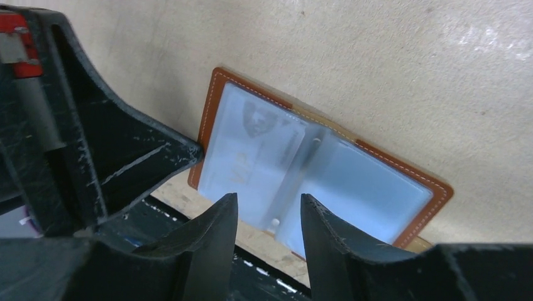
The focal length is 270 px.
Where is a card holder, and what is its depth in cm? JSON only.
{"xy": [282, 155], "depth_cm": 17.7}
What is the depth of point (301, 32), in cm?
15.1
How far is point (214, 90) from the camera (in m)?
0.18
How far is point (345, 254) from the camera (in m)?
0.07
